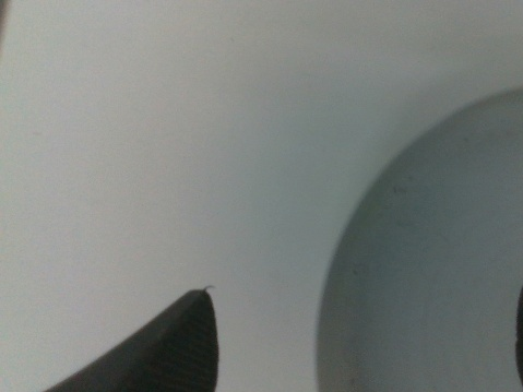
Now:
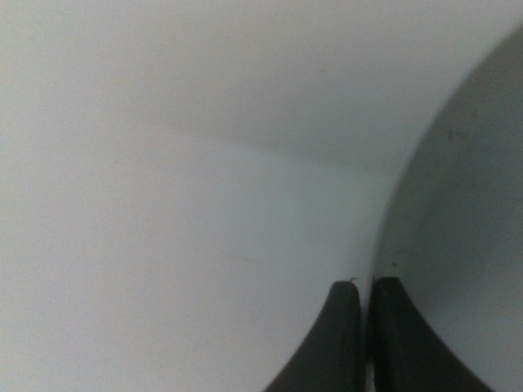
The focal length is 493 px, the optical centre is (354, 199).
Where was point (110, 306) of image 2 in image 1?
hidden
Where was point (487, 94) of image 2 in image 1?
[433, 161]
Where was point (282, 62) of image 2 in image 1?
[296, 150]
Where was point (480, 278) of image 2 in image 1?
[440, 288]
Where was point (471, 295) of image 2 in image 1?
[434, 300]
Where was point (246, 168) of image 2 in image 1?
[275, 219]
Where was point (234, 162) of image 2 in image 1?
[267, 215]
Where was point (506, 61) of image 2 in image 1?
[443, 139]
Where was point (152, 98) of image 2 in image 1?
[214, 178]
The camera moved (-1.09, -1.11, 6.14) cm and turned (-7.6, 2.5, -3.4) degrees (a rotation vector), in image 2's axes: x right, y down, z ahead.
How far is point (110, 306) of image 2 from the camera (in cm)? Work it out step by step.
Same point in image 1: hidden, so can't triangulate
Estimated depth ≈ 12.2 cm
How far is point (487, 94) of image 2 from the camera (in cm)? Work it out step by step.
Same point in image 1: (433, 161)
Lens distortion: small
With the camera's turn undone = (433, 161) rotated by (7.6, -2.5, 3.4) degrees = (416, 99)
Parallax in x = 416 − 487 = -71 px
Pixels from centre = 416 − 354 = 62 px
Depth = (focal length × move right − pixels from centre × move ahead) ÷ parallax = (493 × (-1.09) − 62 × 6.14) ÷ (-71) = (-537.37 − 380.68) ÷ (-71) = -918.05 ÷ (-71) = 12.9 cm
